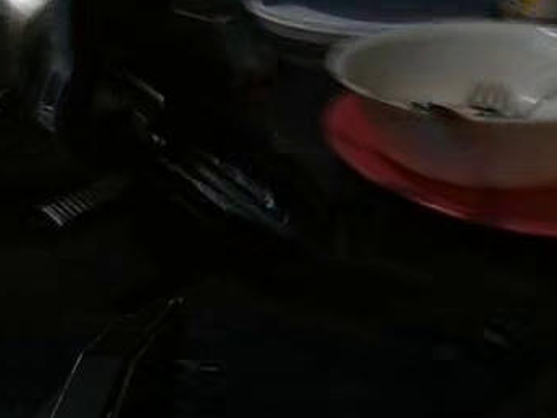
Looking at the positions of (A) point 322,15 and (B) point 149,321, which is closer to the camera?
(B) point 149,321

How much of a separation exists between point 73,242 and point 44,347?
59 millimetres

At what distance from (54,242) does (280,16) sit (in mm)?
383

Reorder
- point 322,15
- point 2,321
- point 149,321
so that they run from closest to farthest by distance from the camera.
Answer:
point 149,321
point 2,321
point 322,15

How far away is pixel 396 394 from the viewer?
20.7cm

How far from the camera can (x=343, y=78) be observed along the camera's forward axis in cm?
32.3

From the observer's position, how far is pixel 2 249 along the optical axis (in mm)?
278

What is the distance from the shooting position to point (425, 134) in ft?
0.917

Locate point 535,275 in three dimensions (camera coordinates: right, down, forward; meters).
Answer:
(0.105, 0.027, 0.260)

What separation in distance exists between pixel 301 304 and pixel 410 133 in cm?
9.5

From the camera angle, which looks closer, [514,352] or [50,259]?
[514,352]

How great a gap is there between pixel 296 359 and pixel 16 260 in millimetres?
126

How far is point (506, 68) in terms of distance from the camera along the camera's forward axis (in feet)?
1.229

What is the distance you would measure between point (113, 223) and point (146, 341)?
20.2 cm

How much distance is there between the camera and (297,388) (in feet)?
0.686

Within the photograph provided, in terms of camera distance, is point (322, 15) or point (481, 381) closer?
point (481, 381)

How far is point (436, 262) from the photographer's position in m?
0.267

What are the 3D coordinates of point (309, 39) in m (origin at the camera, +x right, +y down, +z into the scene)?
(0.028, -0.150, 0.579)

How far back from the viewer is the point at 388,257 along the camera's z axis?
269mm

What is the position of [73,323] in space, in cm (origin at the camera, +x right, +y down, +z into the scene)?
(-7.3, 4.1, 23.8)

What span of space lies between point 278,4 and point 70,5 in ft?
1.385

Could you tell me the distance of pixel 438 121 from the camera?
26.9 centimetres

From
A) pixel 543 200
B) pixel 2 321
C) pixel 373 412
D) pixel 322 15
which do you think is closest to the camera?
pixel 373 412
